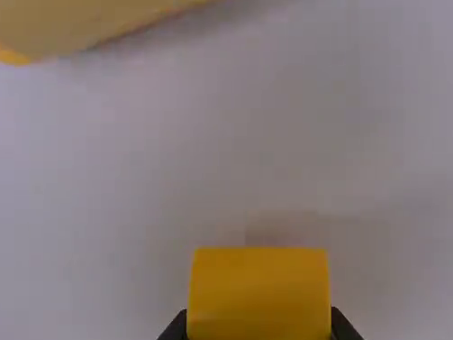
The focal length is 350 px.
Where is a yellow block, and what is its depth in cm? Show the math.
Location: (260, 309)
Edges: (187, 329), (330, 329)
Apparent size = 330 - 187 = 143 px
Physical size ≈ 3.1 cm
Depth = focal length · physical size / apparent size = 350 · 3.1 / 143 = 7.6 cm
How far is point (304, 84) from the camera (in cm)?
8.6
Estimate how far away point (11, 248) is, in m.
0.104
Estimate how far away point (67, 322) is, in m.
0.117
